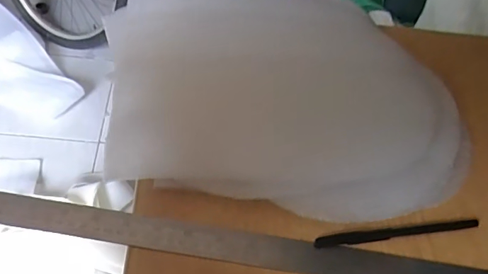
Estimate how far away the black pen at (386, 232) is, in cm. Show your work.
Opposite edges: (313, 242), (479, 224)
Physical span across the view: about 14.1 cm
Span in pixels = sqrt((479 - 313)^2 + (242 - 224)^2) = 167 px
Focal length: about 450 px
Distance = focal length * physical span / span in pixels = 450 * 14.1 / 167 = 38.0 cm
